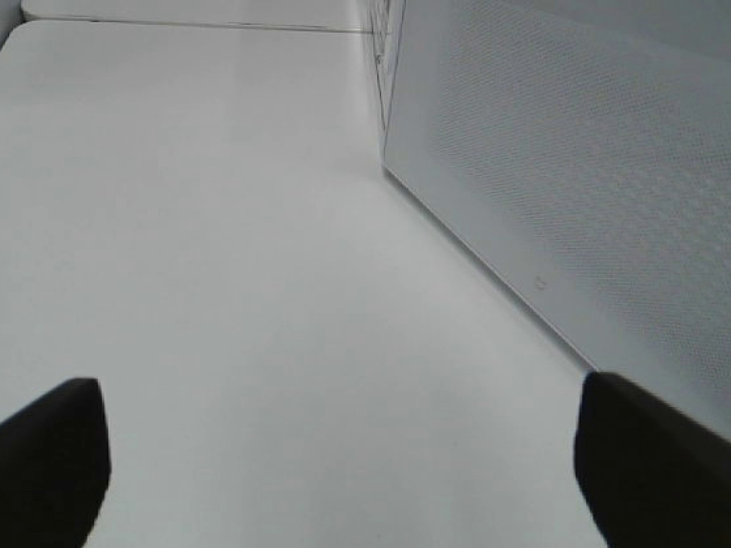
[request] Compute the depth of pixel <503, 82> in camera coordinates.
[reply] 39.2 cm
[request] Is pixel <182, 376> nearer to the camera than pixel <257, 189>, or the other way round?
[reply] Pixel <182, 376>
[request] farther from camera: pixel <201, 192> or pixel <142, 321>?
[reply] Pixel <201, 192>
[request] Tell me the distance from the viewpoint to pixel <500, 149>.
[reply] 41.7 cm
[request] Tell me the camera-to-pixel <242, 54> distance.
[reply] 65.3 cm
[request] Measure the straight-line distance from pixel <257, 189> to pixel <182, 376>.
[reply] 18.0 cm
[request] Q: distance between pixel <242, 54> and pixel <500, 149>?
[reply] 34.9 cm
